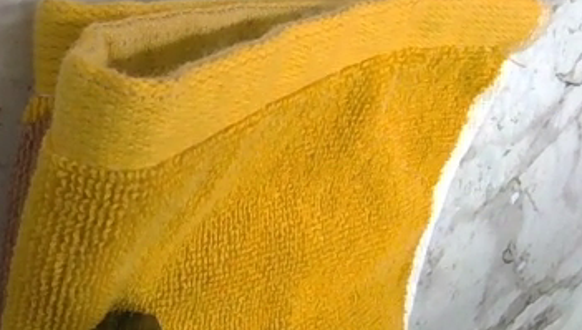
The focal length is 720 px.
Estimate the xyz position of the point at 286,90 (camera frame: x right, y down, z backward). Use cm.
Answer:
(-0.1, -1.2, -12.4)

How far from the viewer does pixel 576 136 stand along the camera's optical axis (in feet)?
1.018

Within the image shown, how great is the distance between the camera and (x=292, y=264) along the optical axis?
0.551 feet

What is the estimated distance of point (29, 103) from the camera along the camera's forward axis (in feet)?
0.391

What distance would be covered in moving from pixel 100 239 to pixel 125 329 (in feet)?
0.091

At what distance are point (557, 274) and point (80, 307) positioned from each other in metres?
0.290

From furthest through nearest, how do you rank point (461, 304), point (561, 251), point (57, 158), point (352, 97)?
point (561, 251) → point (461, 304) → point (352, 97) → point (57, 158)

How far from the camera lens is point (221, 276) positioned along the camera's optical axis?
150mm

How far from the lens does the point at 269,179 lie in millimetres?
150

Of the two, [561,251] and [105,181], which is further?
[561,251]

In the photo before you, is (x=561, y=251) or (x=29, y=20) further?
(x=561, y=251)

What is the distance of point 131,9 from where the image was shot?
0.404ft

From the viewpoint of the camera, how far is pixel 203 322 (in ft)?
0.495

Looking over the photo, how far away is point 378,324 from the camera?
21.1cm

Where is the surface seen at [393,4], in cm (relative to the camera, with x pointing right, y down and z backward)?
(1.8, -2.9, -14.1)

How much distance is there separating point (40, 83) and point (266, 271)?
0.223 ft

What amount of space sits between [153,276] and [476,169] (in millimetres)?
152

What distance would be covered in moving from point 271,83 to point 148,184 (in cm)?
2.6

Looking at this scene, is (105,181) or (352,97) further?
(352,97)

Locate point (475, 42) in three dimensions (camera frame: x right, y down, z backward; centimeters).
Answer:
(4.0, -2.7, -17.6)

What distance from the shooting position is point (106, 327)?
0.410 ft

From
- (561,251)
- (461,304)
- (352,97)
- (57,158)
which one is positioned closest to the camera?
(57,158)
